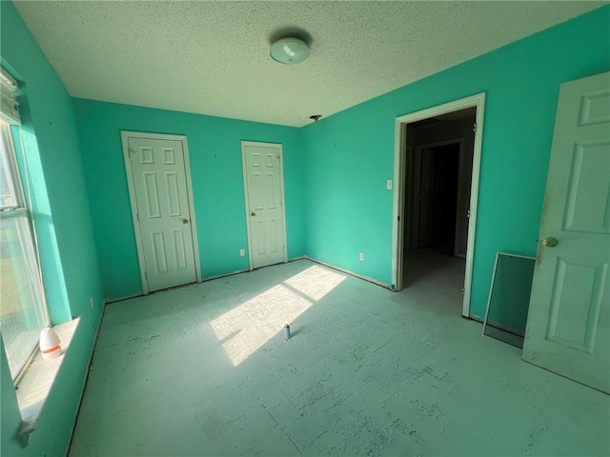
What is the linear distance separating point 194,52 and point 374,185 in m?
2.22

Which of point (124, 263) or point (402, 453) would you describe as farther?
point (124, 263)

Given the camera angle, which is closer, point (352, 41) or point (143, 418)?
point (143, 418)

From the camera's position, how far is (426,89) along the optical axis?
7.95 feet

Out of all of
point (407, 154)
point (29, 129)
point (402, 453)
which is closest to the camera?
point (402, 453)

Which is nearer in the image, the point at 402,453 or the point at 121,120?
the point at 402,453

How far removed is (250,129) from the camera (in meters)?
3.71

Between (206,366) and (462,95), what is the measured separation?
308 cm

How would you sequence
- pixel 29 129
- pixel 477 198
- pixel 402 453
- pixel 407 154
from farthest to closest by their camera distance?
pixel 407 154 > pixel 477 198 > pixel 29 129 > pixel 402 453

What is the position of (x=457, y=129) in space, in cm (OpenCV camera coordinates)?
(264, -171, 431)

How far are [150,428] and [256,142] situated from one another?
135 inches

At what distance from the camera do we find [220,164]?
3520 mm

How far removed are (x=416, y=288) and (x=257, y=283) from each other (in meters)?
2.08

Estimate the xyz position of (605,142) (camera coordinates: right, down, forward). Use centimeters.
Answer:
(173, -50, 143)

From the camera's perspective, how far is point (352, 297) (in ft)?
9.57

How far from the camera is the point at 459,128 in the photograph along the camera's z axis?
14.0 ft

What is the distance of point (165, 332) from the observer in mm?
2316

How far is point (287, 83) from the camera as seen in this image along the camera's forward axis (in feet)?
7.97

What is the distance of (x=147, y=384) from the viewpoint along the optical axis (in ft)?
5.60

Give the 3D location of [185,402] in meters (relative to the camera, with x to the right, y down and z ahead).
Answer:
(-0.75, 1.09, 1.55)

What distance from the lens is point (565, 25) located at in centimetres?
163

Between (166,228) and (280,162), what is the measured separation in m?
1.96

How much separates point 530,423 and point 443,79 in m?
2.61
